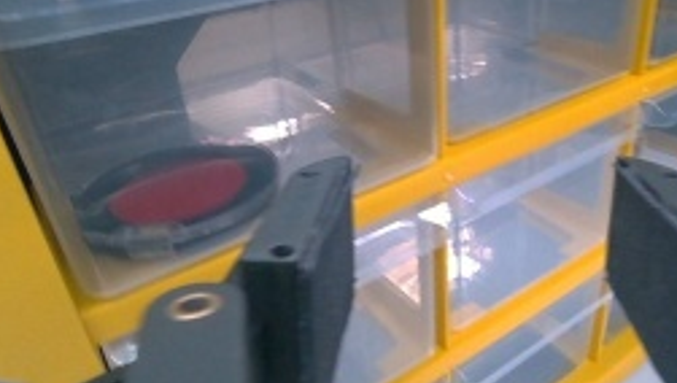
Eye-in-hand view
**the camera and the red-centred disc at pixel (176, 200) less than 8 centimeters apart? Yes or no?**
no

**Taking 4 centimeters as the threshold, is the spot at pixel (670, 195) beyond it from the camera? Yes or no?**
yes

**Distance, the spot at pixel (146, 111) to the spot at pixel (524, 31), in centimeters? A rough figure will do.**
14

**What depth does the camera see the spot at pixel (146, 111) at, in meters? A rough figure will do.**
0.15

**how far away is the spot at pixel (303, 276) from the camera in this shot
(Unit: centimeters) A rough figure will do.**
8

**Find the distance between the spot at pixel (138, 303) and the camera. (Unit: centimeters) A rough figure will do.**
16

